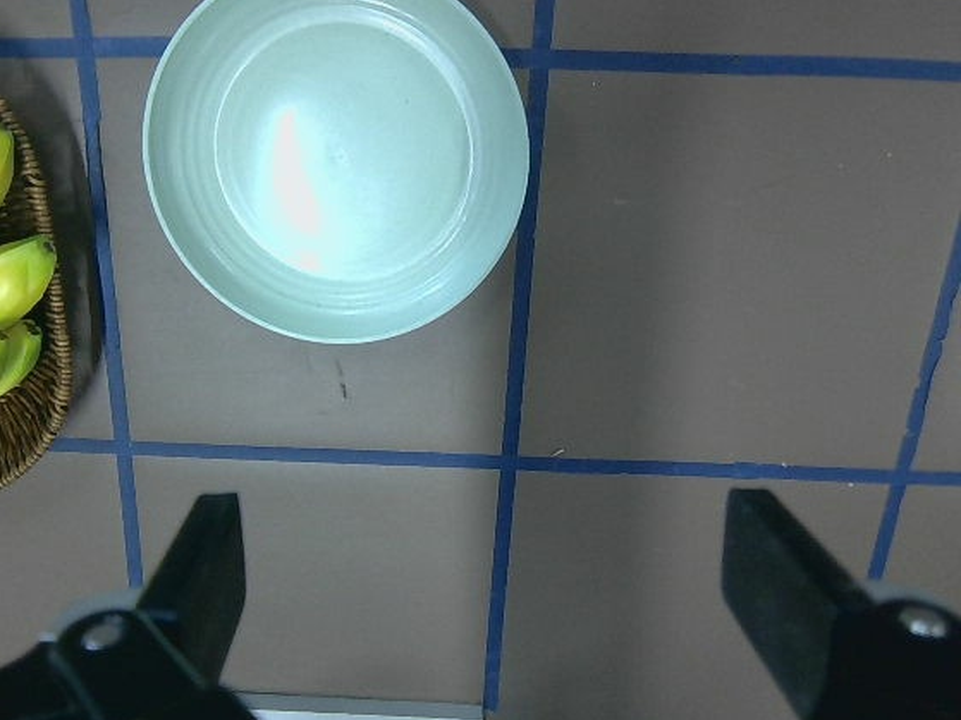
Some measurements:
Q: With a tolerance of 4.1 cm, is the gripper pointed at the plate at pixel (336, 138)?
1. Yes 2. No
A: 2. No
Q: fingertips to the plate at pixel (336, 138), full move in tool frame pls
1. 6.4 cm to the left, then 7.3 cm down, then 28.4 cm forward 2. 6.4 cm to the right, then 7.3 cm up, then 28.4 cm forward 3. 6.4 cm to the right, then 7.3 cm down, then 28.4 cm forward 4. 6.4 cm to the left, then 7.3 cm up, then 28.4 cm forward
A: 4. 6.4 cm to the left, then 7.3 cm up, then 28.4 cm forward
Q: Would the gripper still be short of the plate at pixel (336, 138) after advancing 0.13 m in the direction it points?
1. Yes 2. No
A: 1. Yes
